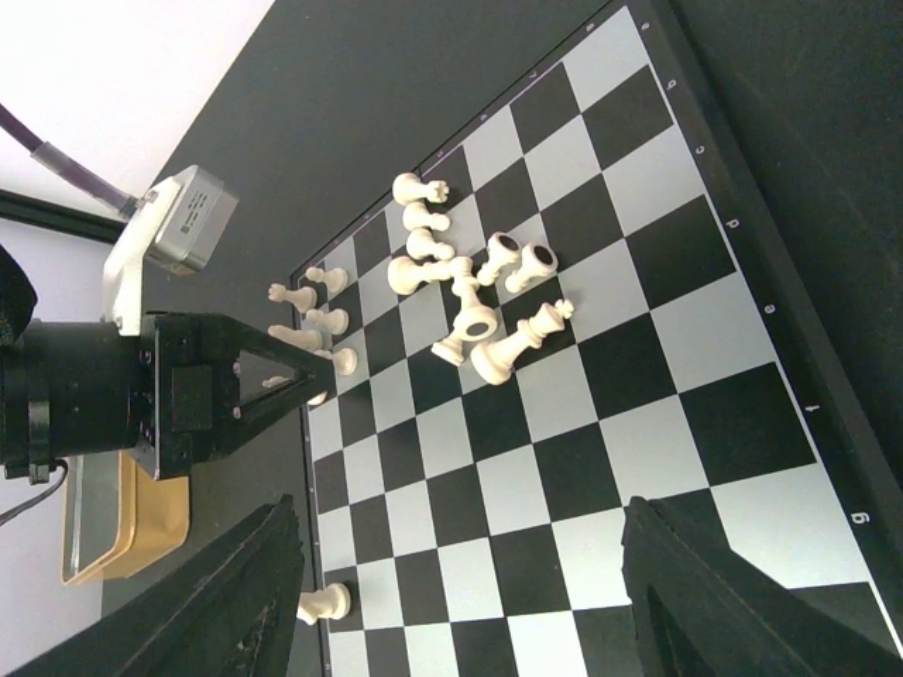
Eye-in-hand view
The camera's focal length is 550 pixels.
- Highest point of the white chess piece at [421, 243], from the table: 3.0 cm.
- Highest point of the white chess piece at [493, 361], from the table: 3.4 cm.
